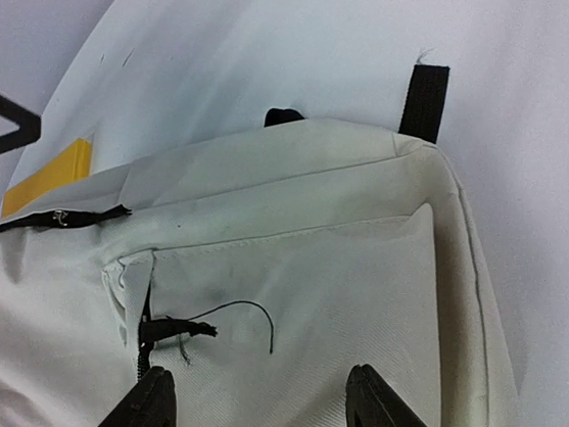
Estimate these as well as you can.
Q1. Depth estimate for the spot at (533,20), please.
A. 268 mm
B. 538 mm
C. 189 mm
D. 380 mm
A1. C

Q2. Depth estimate for the spot at (539,217), please.
A. 167 mm
B. 357 mm
A2. A

Q3. Depth estimate for the spot at (378,208), please.
A. 83 mm
B. 836 mm
C. 387 mm
D. 179 mm
A3. D

